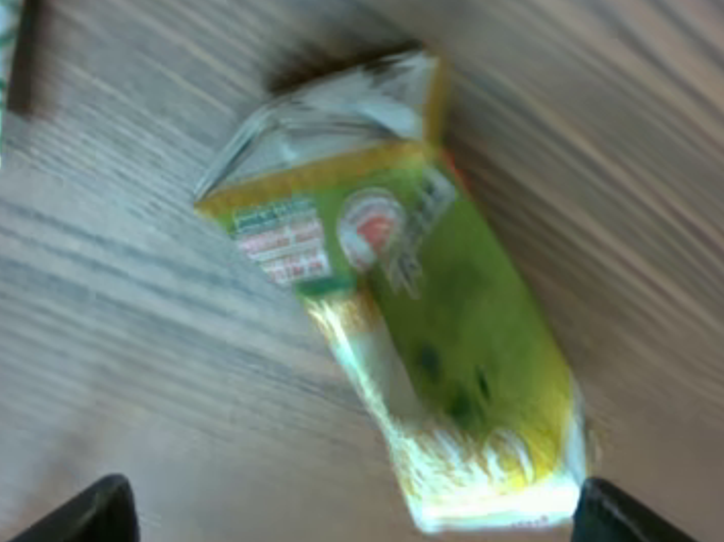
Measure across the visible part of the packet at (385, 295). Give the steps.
True size ≈ 11.8 cm
Edges: (300, 87), (481, 526)
Apparent size = √((481 − 300)² + (526 − 87)²) = 475 px
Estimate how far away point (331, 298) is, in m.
0.137
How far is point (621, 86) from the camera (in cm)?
16.6
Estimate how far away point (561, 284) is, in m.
0.198
